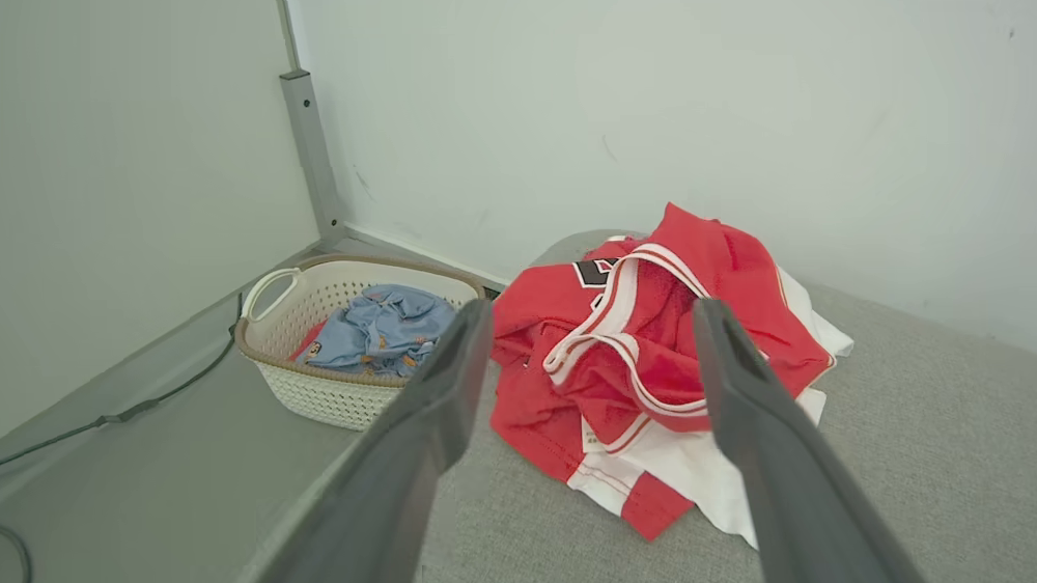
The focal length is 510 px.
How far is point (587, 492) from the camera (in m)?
0.28
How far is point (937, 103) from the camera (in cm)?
50.3
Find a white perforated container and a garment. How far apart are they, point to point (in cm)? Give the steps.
White perforated container: at (336, 397), depth ≈ 62.8 cm
Garment: at (599, 413), depth ≈ 28.1 cm
Difference across the image ≈ 32.7 cm
Depth difference = 62.8 - 28.1 = 34.7 cm
Total distance = √(difference across the image² + depth difference²) = √(32.7² + 34.7²) = 47.7 cm
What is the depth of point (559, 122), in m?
0.68
